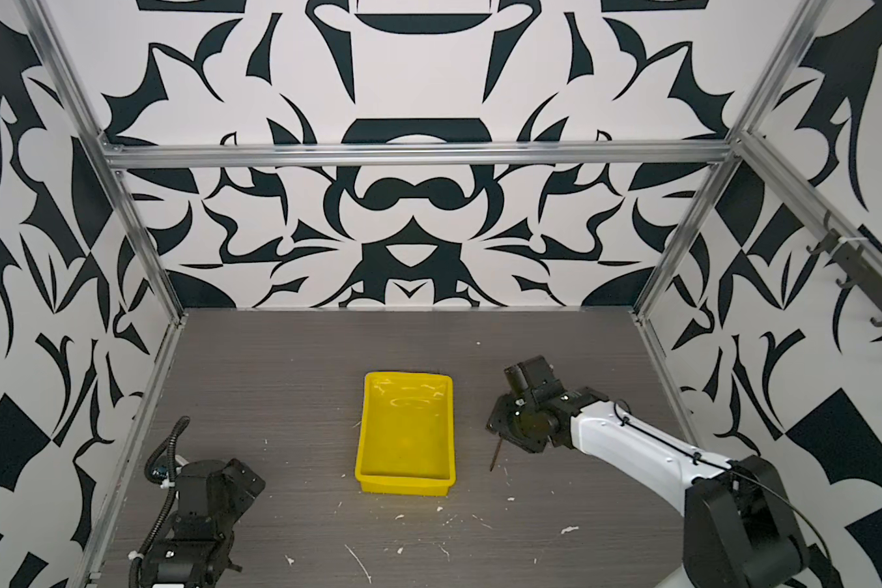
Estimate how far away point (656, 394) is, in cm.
109.7
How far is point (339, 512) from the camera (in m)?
0.908
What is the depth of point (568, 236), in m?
1.122
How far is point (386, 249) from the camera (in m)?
1.150
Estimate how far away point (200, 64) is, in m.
0.847
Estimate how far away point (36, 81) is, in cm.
80.4
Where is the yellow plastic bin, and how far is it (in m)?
(404, 446), 0.992 m
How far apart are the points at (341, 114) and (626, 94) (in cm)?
51.4
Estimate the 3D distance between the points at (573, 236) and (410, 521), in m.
0.725
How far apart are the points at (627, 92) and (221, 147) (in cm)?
75.9
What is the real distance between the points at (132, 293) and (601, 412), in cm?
99.3
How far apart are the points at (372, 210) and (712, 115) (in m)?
0.670
